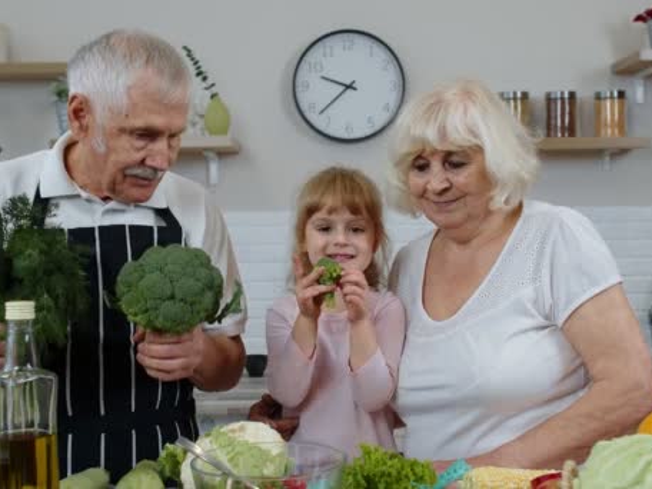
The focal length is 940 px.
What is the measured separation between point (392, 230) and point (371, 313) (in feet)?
6.54

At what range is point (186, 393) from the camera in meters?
2.03

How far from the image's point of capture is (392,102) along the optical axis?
3.95 meters

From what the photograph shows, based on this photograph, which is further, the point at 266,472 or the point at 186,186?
the point at 186,186

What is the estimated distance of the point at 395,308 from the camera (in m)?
2.01

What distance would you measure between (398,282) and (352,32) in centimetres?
209

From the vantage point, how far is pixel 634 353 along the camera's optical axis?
169 cm

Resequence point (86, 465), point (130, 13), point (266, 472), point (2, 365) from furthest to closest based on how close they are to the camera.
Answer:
point (130, 13) → point (86, 465) → point (2, 365) → point (266, 472)

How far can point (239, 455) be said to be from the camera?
1285 millimetres

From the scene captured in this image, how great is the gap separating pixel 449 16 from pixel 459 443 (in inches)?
100

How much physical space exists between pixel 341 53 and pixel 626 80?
1235 mm

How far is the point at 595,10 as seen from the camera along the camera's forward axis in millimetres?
4001

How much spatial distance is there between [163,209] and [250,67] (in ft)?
6.80

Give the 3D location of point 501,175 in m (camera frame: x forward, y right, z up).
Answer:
(1.82, 0.34, 0.13)

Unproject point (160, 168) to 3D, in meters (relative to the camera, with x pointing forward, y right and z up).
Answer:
(1.80, -0.32, 0.15)

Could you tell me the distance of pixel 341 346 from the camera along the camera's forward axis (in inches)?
81.9

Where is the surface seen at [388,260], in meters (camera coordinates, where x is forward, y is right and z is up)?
(2.36, 0.16, -0.04)

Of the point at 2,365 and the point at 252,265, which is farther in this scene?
the point at 252,265

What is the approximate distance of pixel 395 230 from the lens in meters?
3.98

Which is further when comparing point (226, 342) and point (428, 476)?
point (226, 342)

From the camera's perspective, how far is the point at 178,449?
1.46 m

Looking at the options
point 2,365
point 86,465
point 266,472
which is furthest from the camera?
point 86,465

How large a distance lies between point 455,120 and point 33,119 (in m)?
2.64
